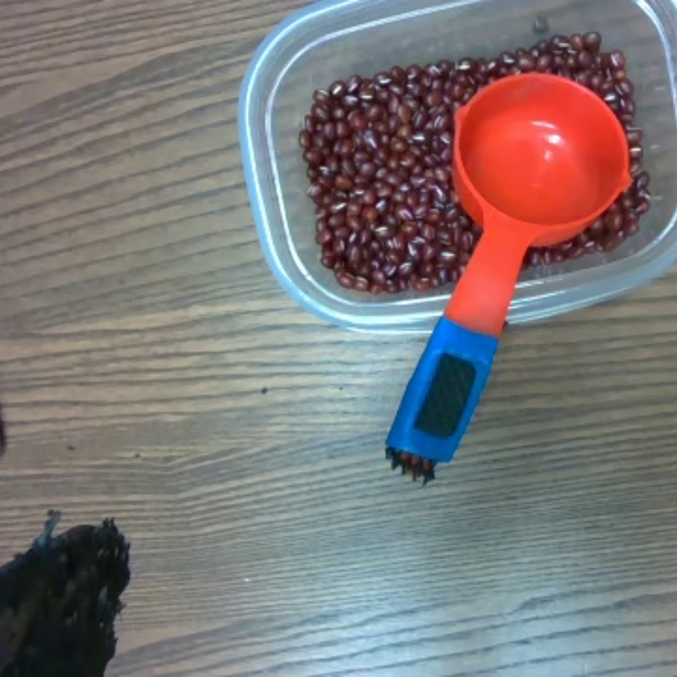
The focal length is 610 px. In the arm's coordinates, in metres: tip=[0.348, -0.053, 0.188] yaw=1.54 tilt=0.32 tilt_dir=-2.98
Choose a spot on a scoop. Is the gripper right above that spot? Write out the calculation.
Scoop: at (538, 141)
Where the gripper would land: (450, 403)
Gap right in the image ≈ 0.033 m
Gap up in the image ≈ 0.093 m
Image right, in the arm's axes = (cos(yaw), sin(yaw)) = (cos(1.54), sin(1.54)) = (0.031, 1.000)
Image up, in the arm's axes = (-sin(yaw), cos(yaw)) = (-1.000, 0.031)
Move = gap right * image right + gap up * image up = 0.033 * (0.031, 1.000) + 0.093 * (-1.000, 0.031) = (-0.092, 0.036) m
Goal = tip + move = (0.348, -0.053) + (-0.092, 0.036) = (0.256, -0.017) m
Distance to move = sqrt((-0.092)^2 + 0.036^2) = 0.099 m
Lined up (within 0.02 m)? 0.099 >= 0.02, so no
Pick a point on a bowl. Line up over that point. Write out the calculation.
Bowl: at (350, 36)
Where the gripper would land: (450, 403)
Gap right in the image ≈ -0.037 m
Gap up in the image ≈ 0.126 m
Image right, in the arm's axes = (cos(yaw), sin(yaw)) = (cos(1.54), sin(1.54)) = (0.031, 1.000)
Image up, in the arm's axes = (-sin(yaw), cos(yaw)) = (-1.000, 0.031)
Move = gap right * image right + gap up * image up = -0.037 * (0.031, 1.000) + 0.126 * (-1.000, 0.031) = (-0.127, -0.033) m
Goal = tip + move = (0.348, -0.053) + (-0.127, -0.033) = (0.221, -0.086) m
Distance to move = sqrt((-0.127)^2 + (-0.033)^2) = 0.131 m
Lined up already (within 0.02 m)? 0.131 >= 0.02, so no
